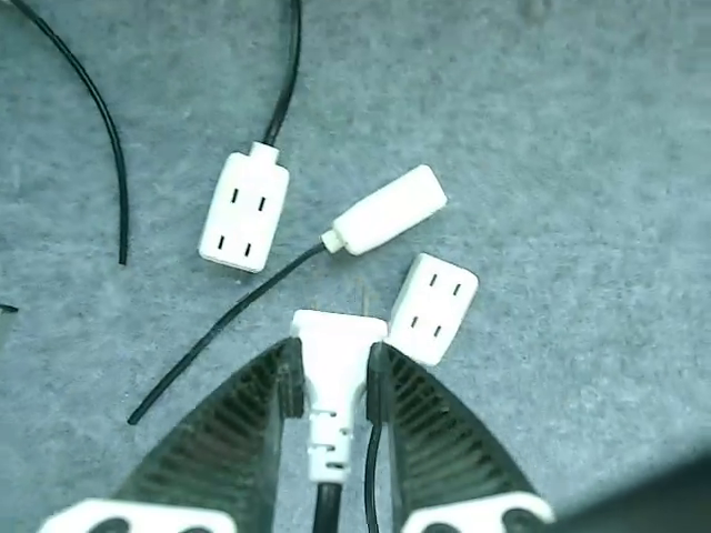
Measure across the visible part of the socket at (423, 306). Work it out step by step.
Actual size ≈ 3.2 cm
Edge pixels: (399, 294), (460, 324)
Apparent size = √((460 − 399)² + (324 − 294)²) = 68 px
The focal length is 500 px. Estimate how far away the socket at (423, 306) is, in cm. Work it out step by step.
Distance = focal length × actual size / apparent size = 500 × 3.2 / 68 = 23.5 cm
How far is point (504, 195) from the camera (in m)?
0.251
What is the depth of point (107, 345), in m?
0.244
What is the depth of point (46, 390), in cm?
24.4
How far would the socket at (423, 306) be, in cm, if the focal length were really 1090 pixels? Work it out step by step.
Distance = focal length × actual size / apparent size = 1090 × 3.2 / 68 = 51.3 cm
